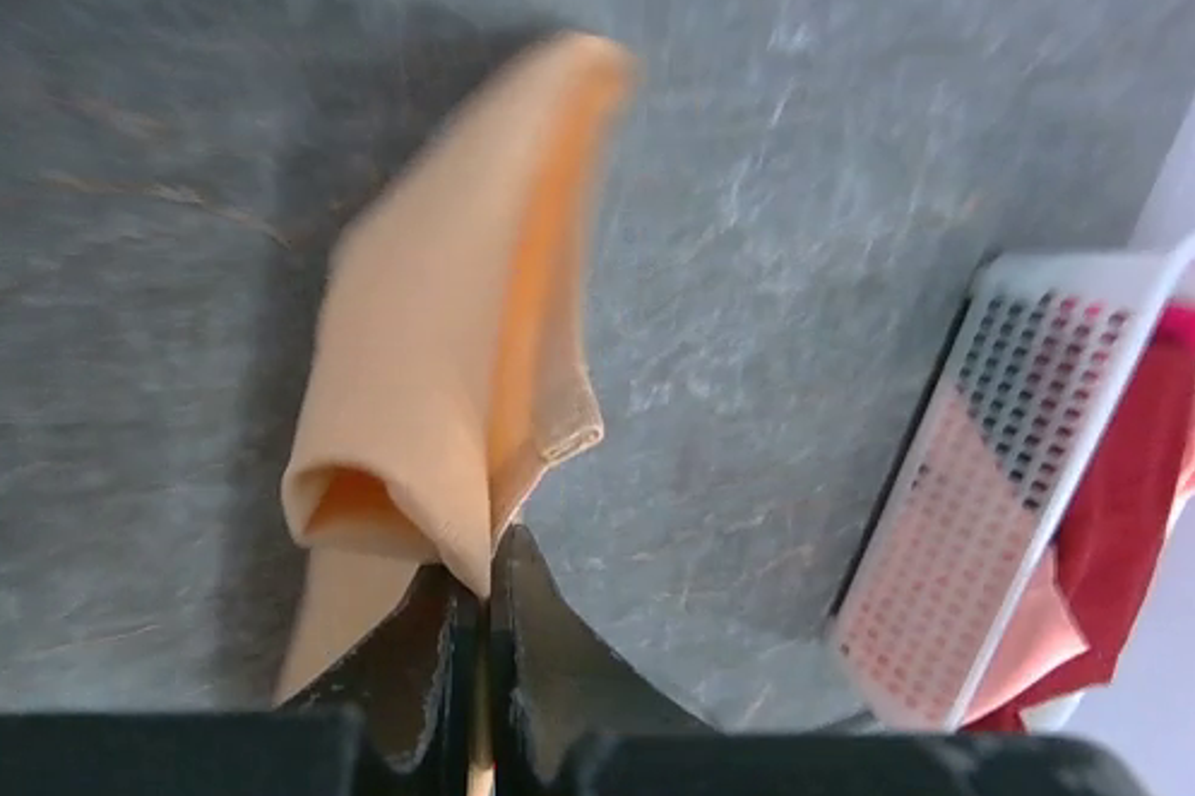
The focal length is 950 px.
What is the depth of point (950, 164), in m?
0.488
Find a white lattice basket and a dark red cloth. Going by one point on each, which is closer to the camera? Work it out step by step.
White lattice basket: pixel (1056, 328), depth ≈ 50.2 cm
Dark red cloth: pixel (1126, 465), depth ≈ 58.3 cm
Compare the depths: 50.2 < 58.3
Answer: white lattice basket
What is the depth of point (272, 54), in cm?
25.0
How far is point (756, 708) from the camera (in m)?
0.603
